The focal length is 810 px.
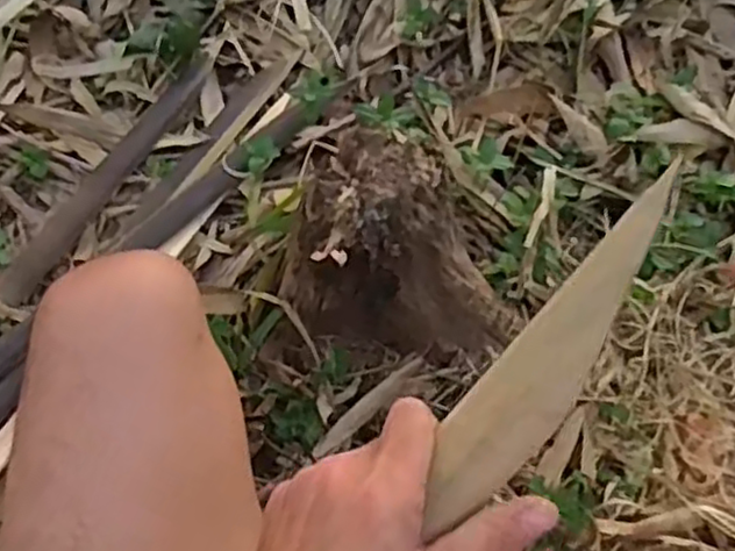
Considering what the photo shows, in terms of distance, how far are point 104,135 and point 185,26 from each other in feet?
0.58

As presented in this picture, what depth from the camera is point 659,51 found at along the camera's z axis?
40.17 inches

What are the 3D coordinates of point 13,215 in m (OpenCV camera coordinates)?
(-0.402, -0.068, 0.903)

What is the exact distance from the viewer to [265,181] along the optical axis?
0.94m

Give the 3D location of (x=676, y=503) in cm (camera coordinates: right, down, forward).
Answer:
(28.4, 21.0, 78.0)

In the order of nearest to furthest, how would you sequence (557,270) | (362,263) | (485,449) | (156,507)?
(485,449) < (156,507) < (362,263) < (557,270)

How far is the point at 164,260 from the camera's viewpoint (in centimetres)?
50.3

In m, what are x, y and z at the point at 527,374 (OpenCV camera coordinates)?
(0.064, 0.040, 0.334)

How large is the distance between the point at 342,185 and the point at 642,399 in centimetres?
38.6

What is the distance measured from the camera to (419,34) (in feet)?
3.43

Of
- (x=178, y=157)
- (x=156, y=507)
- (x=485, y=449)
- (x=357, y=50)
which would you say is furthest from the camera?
(x=357, y=50)

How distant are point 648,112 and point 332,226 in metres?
0.47

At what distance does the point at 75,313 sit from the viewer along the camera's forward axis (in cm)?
46.7

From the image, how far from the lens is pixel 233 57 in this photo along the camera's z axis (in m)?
1.03

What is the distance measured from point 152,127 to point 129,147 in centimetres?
3.7

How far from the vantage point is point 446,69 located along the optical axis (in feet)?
3.42

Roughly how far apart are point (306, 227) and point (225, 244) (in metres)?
0.22

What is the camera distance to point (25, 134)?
94.4 cm

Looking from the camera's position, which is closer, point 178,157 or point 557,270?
point 557,270

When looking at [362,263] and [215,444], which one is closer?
[215,444]

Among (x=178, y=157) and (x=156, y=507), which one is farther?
(x=178, y=157)

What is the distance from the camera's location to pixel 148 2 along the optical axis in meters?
1.05

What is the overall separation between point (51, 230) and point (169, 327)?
0.47 metres
